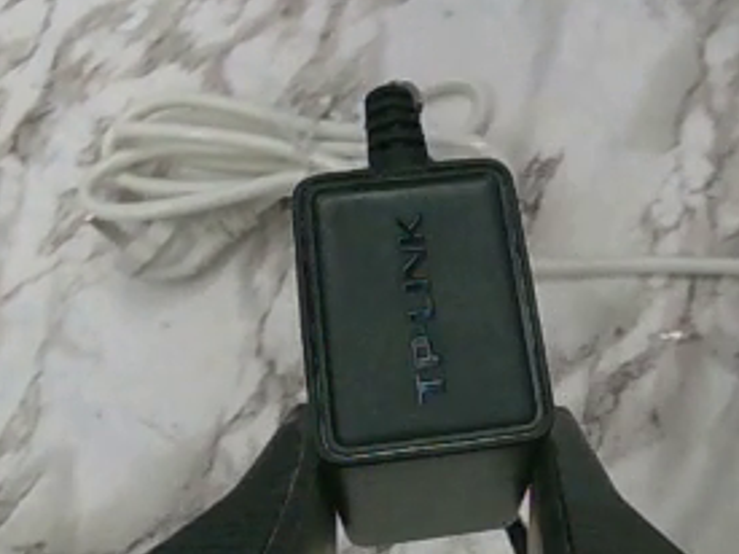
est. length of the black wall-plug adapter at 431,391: 5.8cm
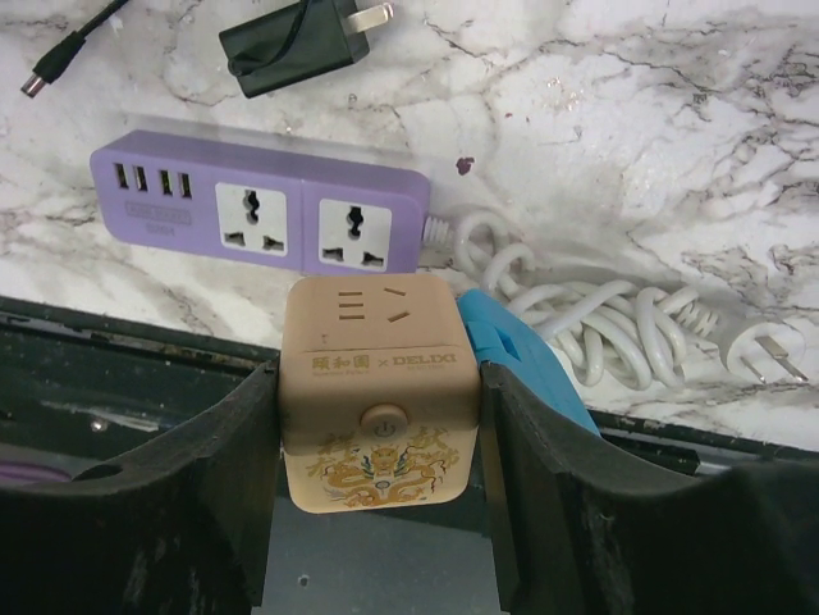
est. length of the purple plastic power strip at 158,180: 15.8cm
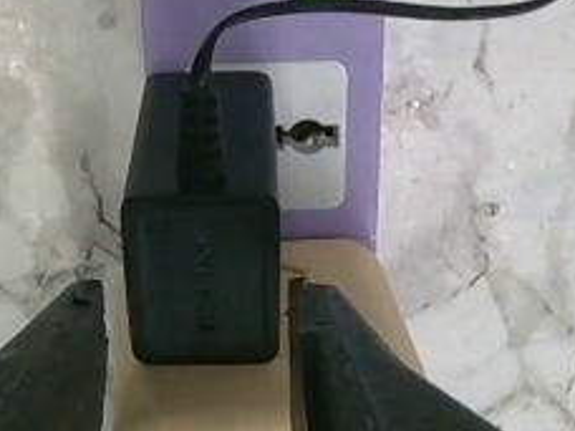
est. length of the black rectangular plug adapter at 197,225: 4.8cm
